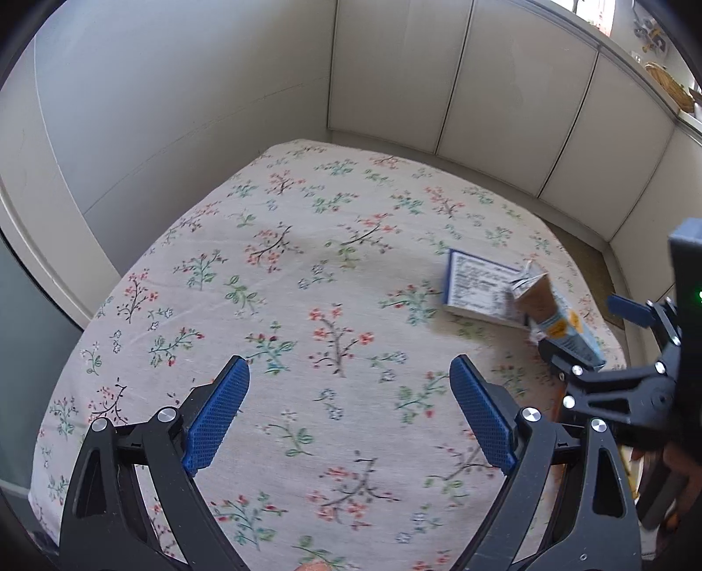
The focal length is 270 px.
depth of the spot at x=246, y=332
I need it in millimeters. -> Looks like 198 mm.
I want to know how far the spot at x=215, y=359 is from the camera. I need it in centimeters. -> It's roughly 18.1 cm from the lens.
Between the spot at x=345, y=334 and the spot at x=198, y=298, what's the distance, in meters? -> ~0.132 m
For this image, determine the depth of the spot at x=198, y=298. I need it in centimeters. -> Approximately 21.0 cm.
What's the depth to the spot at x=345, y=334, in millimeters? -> About 206 mm.
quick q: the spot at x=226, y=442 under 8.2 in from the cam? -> yep
